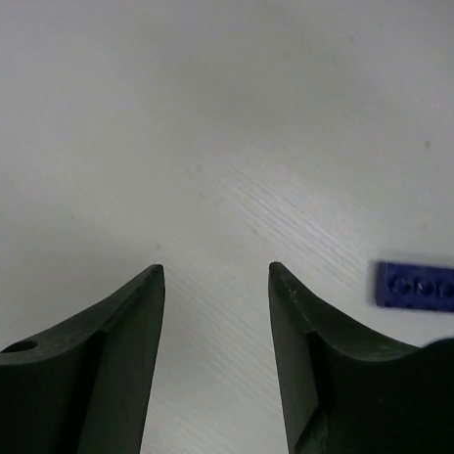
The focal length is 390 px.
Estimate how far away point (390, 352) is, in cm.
6.5
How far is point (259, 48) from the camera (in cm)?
26.8
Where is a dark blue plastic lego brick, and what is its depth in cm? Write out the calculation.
Position in the image: (405, 287)
Opposite edges: (422, 310), (425, 266)
Apparent size = √((425 - 422)² + (310 - 266)²) = 44 px
Actual size ≈ 3.0 cm
Depth = focal length × actual size / apparent size = 390 × 3.0 / 44 = 26.6 cm
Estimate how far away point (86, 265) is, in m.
0.26
